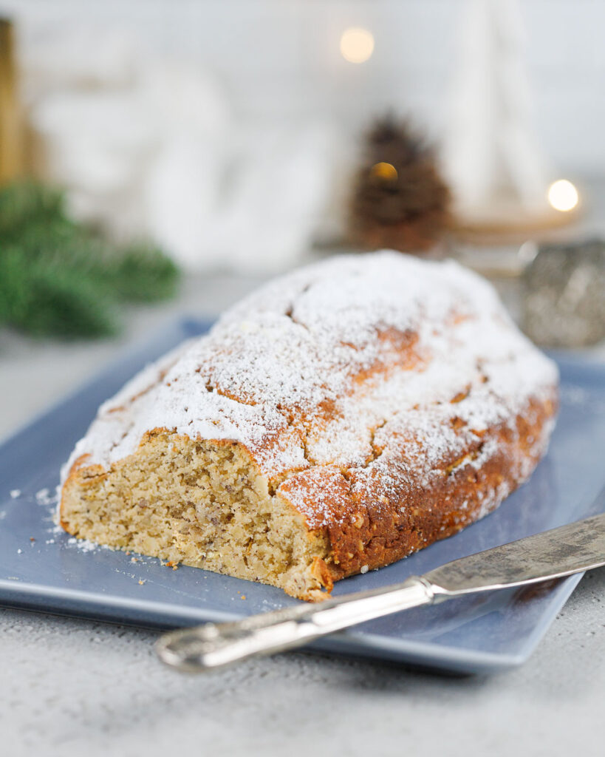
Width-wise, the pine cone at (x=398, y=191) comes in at 5.6 centimeters.
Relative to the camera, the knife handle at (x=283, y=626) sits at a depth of 38.1 centimeters.
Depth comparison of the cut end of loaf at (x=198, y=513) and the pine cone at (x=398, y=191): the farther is the pine cone.
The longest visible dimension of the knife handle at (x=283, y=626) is 8.0 centimeters.
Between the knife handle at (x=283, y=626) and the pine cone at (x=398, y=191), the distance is 47.5 centimeters.
